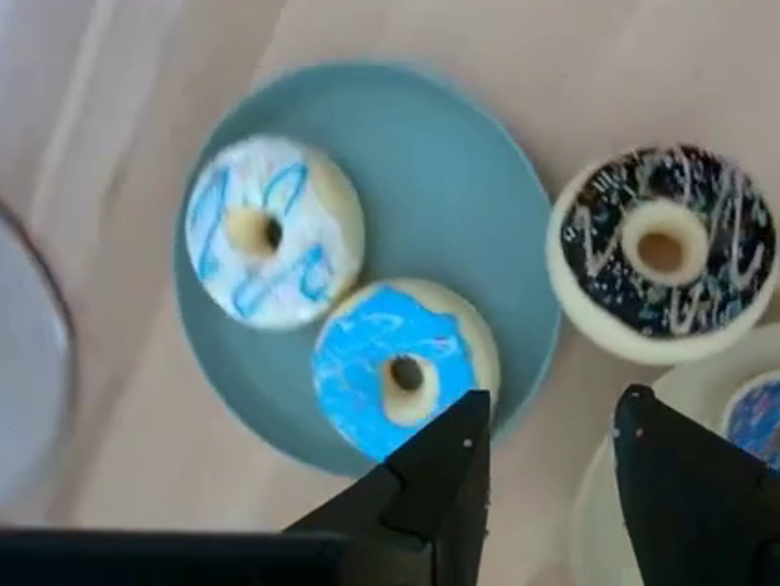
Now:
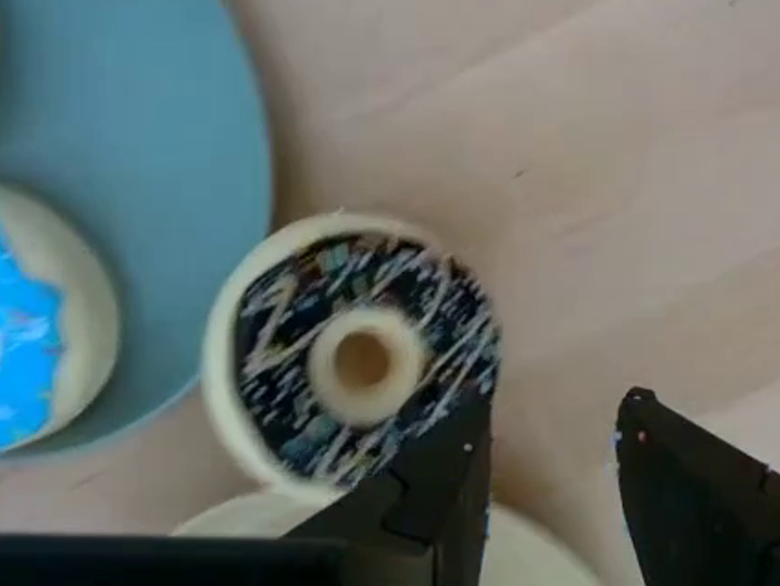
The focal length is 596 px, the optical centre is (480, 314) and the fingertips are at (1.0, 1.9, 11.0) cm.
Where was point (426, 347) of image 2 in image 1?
[699, 213]
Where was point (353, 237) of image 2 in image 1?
[607, 166]
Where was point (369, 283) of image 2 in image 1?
[635, 184]
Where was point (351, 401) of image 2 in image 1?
[668, 275]
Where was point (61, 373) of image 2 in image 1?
[475, 368]
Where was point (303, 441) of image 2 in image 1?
[650, 308]
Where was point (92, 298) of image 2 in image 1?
[472, 318]
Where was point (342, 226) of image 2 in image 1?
[596, 164]
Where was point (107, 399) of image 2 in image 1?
[508, 389]
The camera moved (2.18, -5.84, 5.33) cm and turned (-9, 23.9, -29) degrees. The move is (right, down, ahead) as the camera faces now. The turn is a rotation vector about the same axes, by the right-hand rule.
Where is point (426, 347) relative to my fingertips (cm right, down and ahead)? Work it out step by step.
Match in image 1: (699, 213)
Lens distortion: small
Corrected for the turn = (699, 213) rotated by (9, -23.9, 29) degrees = (496, 182)
Parallax in y = 182 - 347 = -165 px
Pixels from centre = 182 - 314 = -132 px
Depth = (focal length · move down - pixels from centre · move ahead) / parallax = (596 · (-5.84) - (-132) · 5.33) / (-165) = (-3480.64 - (-703.56)) / (-165) = -2777.08 / (-165) = 16.8 cm
Right of the camera = (x - centre x) · depth / focal length = (426 - 480) · 16.8 / 596 = -1.5 cm
Down from the camera = (y - centre y) · depth / focal length = (347 - 314) · 16.8 / 596 = 0.9 cm
From the fingertips = (right, down, depth) - fingertips = (-1.5, 0.9, 16.8) - (1.0, 1.9, 11.0) = (-2.5, -1.0, 5.8) cm
Between the fingers? no
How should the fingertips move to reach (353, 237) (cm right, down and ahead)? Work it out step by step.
Match in image 1: (607, 166)
Lens distortion: small
Corrected for the turn = (607, 166) rotated by (9, -23.9, 29) degrees = (447, 91)
Parallax in y = 91 - 237 = -146 px
Pixels from centre = 91 - 314 = -223 px
Depth = (focal length · move down - pixels from centre · move ahead) / parallax = (596 · (-5.84) - (-223) · 5.33) / (-146) = (-3480.64 - (-1188.59)) / (-146) = -2292.05 / (-146) = 15.7 cm
Right of the camera = (x - centre x) · depth / focal length = (353 - 480) · 15.7 / 596 = -3.3 cm
Down from the camera = (y - centre y) · depth / focal length = (237 - 314) · 15.7 / 596 = -2.0 cm
From the fingertips = (right, down, depth) - fingertips = (-3.3, -2.0, 15.7) - (1.0, 1.9, 11.0) = (-4.3, -3.9, 4.7) cm
Between the fingers? no
